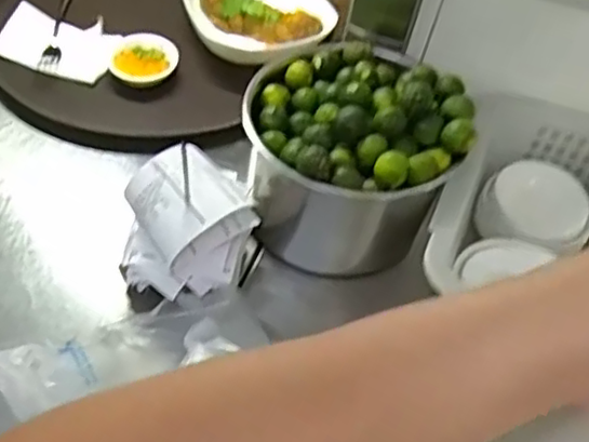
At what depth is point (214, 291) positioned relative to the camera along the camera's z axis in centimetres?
52.4

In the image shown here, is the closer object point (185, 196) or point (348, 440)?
point (348, 440)

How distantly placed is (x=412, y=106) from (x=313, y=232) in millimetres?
130

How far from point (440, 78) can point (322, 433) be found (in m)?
0.426

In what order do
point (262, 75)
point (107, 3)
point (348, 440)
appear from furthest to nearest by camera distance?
point (107, 3) > point (262, 75) > point (348, 440)

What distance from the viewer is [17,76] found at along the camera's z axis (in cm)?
71.2

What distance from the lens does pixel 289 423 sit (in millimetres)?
203

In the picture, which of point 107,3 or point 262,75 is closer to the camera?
point 262,75

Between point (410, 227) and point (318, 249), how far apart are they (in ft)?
0.256

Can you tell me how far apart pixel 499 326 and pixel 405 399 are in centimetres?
3.5

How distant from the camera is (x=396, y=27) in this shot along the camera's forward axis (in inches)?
24.62

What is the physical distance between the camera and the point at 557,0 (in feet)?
1.871

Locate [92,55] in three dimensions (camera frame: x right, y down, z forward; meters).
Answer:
(-0.223, -0.181, 0.732)

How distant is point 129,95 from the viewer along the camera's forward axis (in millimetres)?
726

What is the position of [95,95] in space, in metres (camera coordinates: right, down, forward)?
(-0.215, -0.135, 0.717)

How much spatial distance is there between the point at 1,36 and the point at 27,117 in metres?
0.122

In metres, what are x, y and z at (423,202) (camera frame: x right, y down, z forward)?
(0.099, -0.013, 0.572)

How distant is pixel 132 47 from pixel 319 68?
0.250 meters

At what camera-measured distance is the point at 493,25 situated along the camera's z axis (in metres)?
0.603

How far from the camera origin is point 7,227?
57.9 cm

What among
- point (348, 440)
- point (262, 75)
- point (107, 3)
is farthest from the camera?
point (107, 3)

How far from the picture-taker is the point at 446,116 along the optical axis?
1.811ft

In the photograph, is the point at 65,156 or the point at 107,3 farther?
the point at 107,3
